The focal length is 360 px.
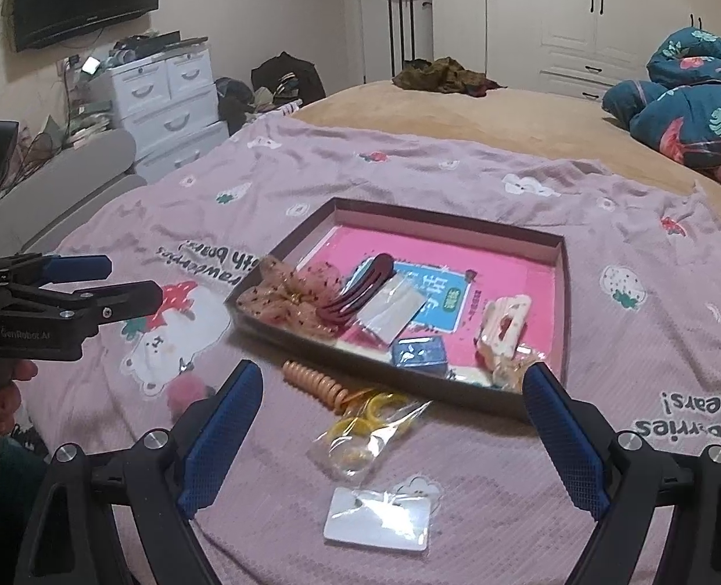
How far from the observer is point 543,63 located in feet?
6.121

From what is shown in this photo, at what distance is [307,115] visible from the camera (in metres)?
1.023

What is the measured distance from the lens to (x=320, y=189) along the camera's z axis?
1.781ft

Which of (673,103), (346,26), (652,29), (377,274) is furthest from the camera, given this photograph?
(346,26)

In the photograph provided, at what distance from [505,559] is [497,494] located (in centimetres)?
5.0

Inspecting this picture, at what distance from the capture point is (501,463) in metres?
0.220

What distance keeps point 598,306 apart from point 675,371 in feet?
0.362

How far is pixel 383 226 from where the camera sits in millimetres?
458

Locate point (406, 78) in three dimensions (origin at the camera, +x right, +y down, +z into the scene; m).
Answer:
(0.176, -0.893, 1.287)

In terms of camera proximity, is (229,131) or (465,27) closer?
(229,131)

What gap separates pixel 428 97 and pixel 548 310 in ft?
3.610

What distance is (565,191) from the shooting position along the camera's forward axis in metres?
0.496

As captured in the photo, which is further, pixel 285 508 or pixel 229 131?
pixel 229 131

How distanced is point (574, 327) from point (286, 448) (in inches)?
11.00

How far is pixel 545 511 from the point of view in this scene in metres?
0.182

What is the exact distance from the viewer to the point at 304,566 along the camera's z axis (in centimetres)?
17.4

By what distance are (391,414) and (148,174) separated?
4.886ft

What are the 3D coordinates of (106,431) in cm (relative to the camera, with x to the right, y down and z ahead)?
(-23.6, 13.0, 24.9)

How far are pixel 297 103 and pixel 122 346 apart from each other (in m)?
1.936

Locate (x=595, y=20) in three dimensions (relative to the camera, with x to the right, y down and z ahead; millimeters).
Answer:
(1541, -1829, 1464)

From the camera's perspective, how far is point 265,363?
314 mm

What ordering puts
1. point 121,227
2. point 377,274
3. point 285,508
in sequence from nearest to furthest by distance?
point 285,508 → point 377,274 → point 121,227

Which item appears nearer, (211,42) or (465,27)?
(211,42)
